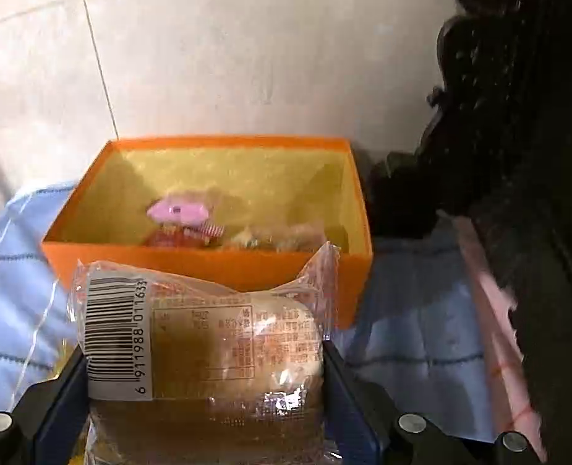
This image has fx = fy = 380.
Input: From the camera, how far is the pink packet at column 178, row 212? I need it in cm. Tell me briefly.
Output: About 45.9 cm from the camera.
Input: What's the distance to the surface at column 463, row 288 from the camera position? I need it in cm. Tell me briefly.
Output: About 44.2 cm.
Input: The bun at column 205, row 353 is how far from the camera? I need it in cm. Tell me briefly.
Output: It's about 9.6 cm away.
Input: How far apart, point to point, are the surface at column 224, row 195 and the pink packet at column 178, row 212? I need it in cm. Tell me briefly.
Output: Approximately 10.0 cm.
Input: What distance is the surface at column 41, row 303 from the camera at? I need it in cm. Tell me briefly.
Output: Looks like 40.6 cm.
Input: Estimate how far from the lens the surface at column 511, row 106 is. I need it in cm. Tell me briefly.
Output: It's 38.3 cm away.
